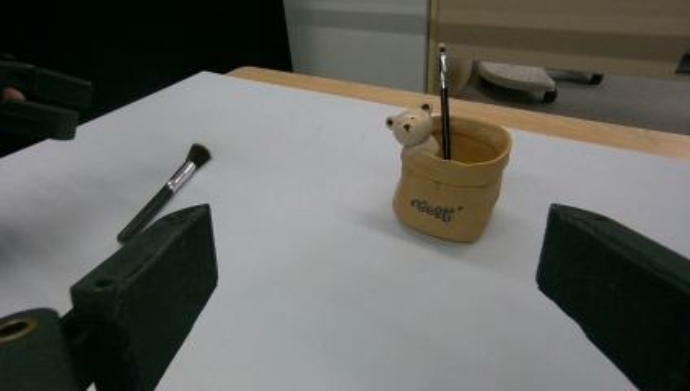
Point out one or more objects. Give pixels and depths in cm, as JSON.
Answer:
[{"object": "thin dark brush", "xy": [443, 98], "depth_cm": 28.0}, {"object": "tan pouch-shaped holder", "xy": [451, 183], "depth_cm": 24.4}]

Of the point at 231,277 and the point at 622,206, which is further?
the point at 622,206

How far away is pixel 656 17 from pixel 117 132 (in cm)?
143.9

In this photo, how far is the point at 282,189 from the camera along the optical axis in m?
0.358

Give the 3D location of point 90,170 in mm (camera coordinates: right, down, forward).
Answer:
(-309, -30, 427)

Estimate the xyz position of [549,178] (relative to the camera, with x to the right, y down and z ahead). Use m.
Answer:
(0.193, -0.016, 0.332)

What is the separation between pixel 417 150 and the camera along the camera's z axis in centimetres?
24.7

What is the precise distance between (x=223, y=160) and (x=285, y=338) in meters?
0.249

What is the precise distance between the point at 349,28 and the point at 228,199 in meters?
1.446

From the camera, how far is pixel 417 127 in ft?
0.780

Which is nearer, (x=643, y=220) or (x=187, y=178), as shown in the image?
(x=643, y=220)

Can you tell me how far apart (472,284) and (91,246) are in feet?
1.067

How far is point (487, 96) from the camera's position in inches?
72.11

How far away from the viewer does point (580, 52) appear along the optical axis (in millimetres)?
1206

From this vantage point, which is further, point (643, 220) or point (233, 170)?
point (233, 170)

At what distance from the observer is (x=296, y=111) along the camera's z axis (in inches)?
19.72

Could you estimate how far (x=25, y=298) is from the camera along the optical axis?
0.903 ft

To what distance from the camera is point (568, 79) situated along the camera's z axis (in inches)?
74.38
